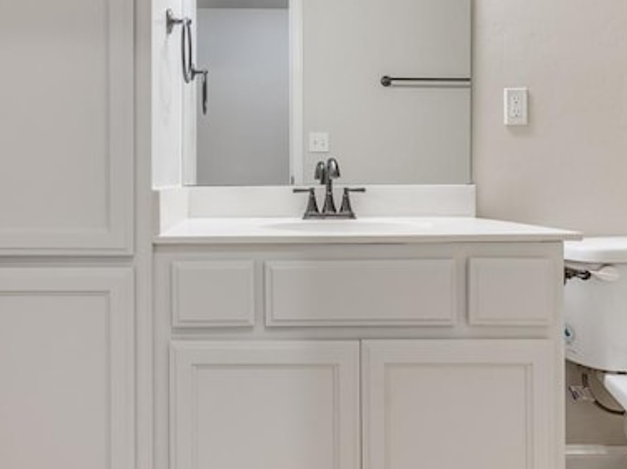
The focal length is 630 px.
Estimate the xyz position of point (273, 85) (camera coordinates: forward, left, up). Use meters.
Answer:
(1.85, 0.12, 0.45)

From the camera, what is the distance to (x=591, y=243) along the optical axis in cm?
167

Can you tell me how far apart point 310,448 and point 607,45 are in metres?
1.42

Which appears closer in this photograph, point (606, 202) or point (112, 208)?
point (112, 208)

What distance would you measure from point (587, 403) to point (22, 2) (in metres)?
1.86

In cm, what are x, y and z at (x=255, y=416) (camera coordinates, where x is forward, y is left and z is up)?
(134, 12, -37)

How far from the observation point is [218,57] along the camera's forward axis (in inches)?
72.5

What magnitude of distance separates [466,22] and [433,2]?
0.12m

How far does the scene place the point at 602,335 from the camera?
167 centimetres

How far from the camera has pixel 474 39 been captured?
1.86m

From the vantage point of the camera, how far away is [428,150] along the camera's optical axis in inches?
73.7

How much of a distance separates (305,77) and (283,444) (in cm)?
104

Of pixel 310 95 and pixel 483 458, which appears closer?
pixel 483 458

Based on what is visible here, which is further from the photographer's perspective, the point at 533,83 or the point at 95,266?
the point at 533,83

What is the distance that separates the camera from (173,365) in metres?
1.33

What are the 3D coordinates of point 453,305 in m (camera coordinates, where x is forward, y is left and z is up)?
(1.32, -0.29, -0.14)

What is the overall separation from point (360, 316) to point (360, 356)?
0.27 ft

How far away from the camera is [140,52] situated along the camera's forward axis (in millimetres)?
1286

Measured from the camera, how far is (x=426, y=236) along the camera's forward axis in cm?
131

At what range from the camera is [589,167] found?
1.87 metres

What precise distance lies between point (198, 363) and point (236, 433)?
0.54ft
